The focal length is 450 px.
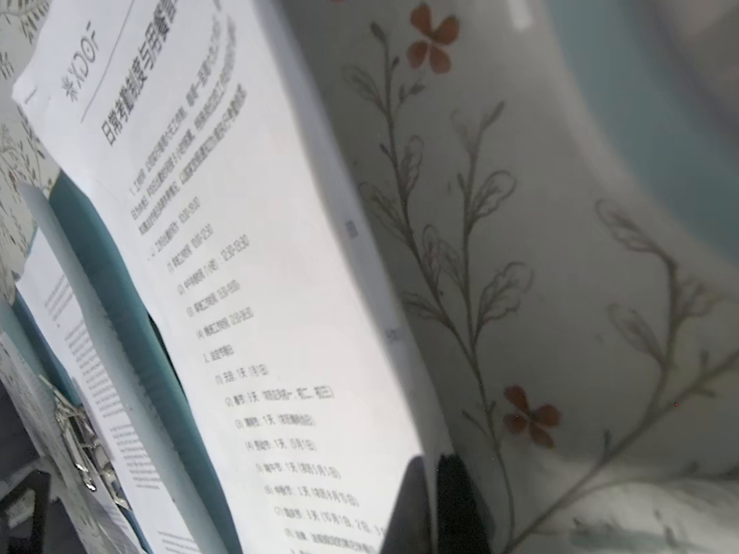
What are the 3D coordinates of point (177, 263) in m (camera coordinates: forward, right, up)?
(0.176, -0.068, 0.006)

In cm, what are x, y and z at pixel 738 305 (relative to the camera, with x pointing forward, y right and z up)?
(6.0, 5.5, -0.4)

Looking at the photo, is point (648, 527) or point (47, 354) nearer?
point (648, 527)

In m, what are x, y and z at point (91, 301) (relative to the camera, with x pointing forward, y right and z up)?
(0.251, -0.136, -0.010)

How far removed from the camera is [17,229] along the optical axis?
37.6cm

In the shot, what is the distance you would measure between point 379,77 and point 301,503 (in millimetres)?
144

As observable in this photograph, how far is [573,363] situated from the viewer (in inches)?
3.30

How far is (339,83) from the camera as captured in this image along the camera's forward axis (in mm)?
98

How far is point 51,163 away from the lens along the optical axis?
25.8 cm

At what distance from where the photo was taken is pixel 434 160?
89 millimetres

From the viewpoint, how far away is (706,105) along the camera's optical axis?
0.175 feet

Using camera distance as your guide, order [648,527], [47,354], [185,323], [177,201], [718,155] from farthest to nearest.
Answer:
[47,354], [185,323], [177,201], [648,527], [718,155]

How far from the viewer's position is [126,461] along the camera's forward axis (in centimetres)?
37.4

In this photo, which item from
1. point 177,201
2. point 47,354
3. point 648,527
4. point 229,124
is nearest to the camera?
point 648,527

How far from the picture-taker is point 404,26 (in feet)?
0.27

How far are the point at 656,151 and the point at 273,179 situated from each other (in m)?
0.09

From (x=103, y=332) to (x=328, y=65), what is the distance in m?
0.21

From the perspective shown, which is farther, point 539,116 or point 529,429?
point 529,429

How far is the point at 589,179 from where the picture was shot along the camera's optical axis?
68mm

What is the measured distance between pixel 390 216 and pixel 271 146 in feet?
0.11

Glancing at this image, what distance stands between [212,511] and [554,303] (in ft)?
0.72

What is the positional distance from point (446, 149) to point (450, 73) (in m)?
0.01

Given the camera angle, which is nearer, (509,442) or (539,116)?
(539,116)
